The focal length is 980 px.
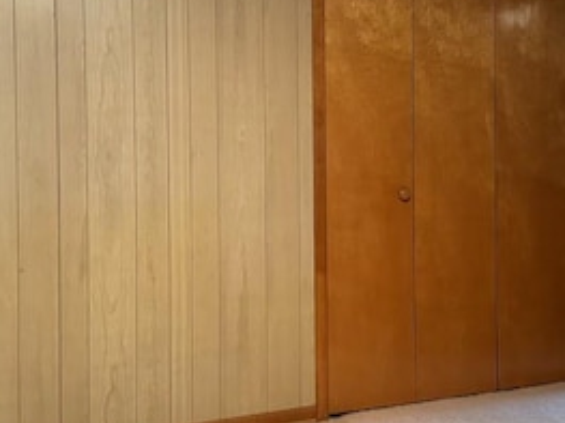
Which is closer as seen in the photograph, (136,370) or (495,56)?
(136,370)

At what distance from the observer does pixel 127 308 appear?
11.8 ft

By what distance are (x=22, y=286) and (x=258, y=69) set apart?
47.2 inches

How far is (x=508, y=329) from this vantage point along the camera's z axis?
445 centimetres

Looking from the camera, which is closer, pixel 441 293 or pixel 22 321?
pixel 22 321

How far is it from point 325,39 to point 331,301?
3.53 feet

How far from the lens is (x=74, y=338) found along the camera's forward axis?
11.6ft

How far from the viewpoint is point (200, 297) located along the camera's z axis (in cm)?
373

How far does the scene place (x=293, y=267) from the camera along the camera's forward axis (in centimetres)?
391

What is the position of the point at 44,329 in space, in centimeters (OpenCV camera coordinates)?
(-83, 41, 348)

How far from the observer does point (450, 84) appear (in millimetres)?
4272

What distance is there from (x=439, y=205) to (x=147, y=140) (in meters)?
1.38

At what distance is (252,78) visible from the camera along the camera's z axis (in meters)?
3.79

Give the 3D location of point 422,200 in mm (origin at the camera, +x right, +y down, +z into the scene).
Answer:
(610, -47, 4222)

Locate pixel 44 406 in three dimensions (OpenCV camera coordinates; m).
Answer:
(-0.83, 0.68, 3.49)

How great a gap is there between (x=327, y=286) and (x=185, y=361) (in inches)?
26.2

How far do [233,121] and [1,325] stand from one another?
112cm

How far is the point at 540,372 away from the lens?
14.9 ft

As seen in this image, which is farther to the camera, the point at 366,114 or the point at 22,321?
the point at 366,114

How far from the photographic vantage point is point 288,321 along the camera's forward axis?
154 inches

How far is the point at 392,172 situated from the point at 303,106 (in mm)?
517
